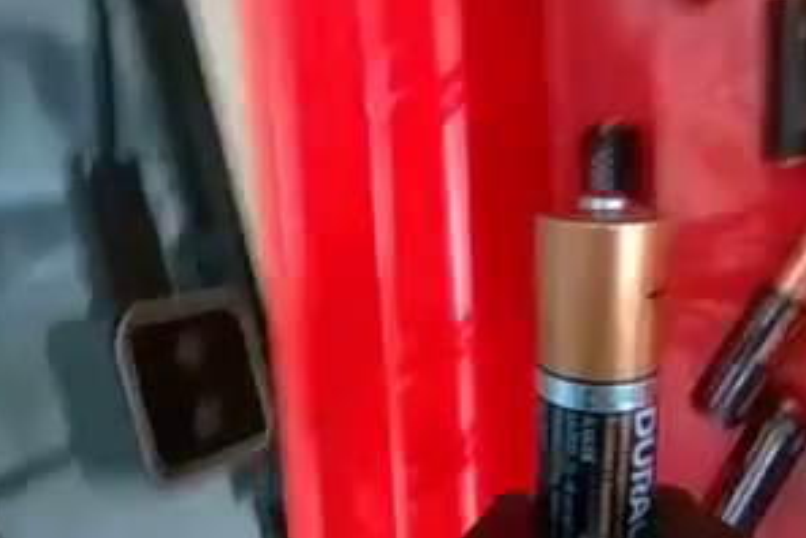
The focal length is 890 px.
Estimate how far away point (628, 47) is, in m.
0.20
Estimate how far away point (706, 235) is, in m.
0.20
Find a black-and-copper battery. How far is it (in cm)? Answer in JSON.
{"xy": [755, 346], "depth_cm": 19.8}
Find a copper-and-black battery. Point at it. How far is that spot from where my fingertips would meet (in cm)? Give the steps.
Where the fingertips would meet: at (608, 526), depth ≈ 10.9 cm
Copper-and-black battery: at (598, 240), depth ≈ 8.5 cm
Ahead = object depth − fingertip depth = 8.5 − 10.9 = -2.4 cm
Right of the fingertips ≈ -0.3 cm
Down from the fingertips ≈ -3.1 cm
Total distance = √(ahead² + right² + down²) = √((-2.4)² + (-0.3)² + (-3.1)²) = 3.9 cm
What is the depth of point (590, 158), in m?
0.21
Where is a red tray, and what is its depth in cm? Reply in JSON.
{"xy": [525, 9], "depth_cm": 20.0}
